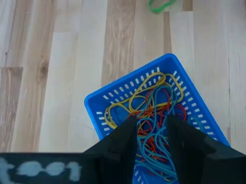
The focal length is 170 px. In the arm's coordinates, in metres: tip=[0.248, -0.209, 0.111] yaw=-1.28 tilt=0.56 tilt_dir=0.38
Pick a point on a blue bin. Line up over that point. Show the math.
Blue bin: pixel (126, 87)
Where the gripper would land: (151, 125)
Error right in the image ≈ -0.029 m
Error up in the image ≈ 0.045 m
Image right, in the arm's axes = (cos(yaw), sin(yaw)) = (cos(-1.28), sin(-1.28)) = (0.287, -0.958)
Image up, in the arm's axes = (-sin(yaw), cos(yaw)) = (0.958, 0.287)
Move = error right × image right + error up × image up = -0.029 × (0.287, -0.958) + 0.045 × (0.958, 0.287) = (0.035, 0.041) m
Target = tip + move = (0.248, -0.209) + (0.035, 0.041) = (0.283, -0.168) m
Length of the move = √(0.035² + 0.041²) = 0.054 m
Lined up before moving (within 0.02 m)? 0.054 ≥ 0.02, so no
